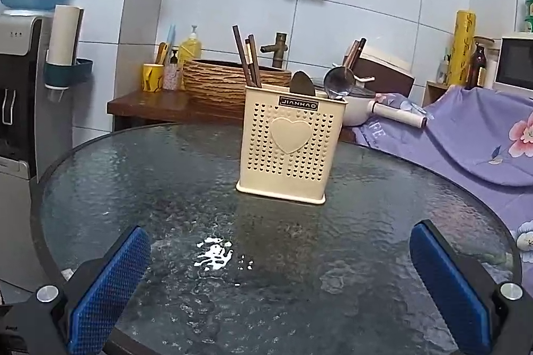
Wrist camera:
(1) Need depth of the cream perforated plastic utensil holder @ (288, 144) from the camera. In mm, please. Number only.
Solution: 456
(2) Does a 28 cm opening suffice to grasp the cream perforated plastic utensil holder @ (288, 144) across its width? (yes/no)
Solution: yes
